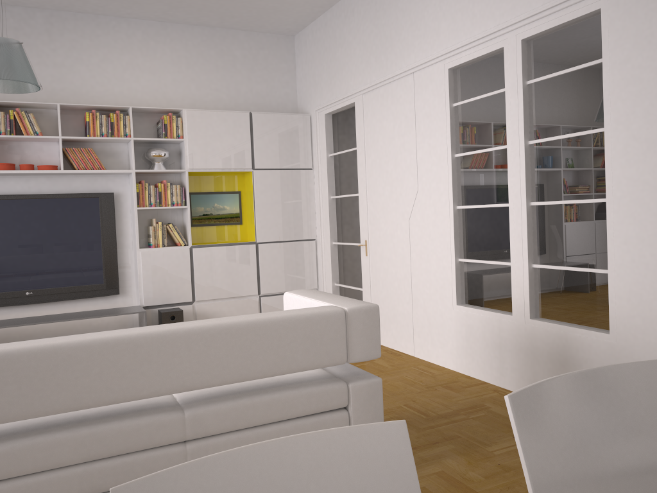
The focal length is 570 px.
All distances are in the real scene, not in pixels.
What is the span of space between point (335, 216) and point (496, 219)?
261cm

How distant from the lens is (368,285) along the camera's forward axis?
18.6 ft

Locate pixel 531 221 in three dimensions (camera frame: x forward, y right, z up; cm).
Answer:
(379, 135, 9)

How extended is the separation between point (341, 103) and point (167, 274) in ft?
8.41

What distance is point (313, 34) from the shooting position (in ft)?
21.4

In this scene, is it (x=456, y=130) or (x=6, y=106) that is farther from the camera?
(x=6, y=106)

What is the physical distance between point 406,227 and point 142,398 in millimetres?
3227

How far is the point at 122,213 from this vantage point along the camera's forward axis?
6.06 meters

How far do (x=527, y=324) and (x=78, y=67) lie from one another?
5.06 metres

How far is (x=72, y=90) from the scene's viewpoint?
5916 mm

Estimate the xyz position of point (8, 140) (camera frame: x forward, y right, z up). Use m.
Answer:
(5.52, -3.11, 0.91)

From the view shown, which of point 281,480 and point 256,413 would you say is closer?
point 281,480

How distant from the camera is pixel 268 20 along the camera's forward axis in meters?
6.40

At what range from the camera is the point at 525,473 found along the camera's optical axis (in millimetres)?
1038

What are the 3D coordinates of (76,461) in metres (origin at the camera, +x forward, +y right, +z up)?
(2.12, -0.94, -0.85)

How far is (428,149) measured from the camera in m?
4.69

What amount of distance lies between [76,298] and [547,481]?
5.61m

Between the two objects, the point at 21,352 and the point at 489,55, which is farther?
the point at 489,55

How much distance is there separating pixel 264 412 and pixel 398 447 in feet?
5.24

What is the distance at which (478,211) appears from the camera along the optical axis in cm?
425

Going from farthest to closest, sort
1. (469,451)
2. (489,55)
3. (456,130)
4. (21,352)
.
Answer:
1. (456,130)
2. (489,55)
3. (469,451)
4. (21,352)

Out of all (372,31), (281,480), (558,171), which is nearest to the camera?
(281,480)

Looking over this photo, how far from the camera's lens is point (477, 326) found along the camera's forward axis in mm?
4256
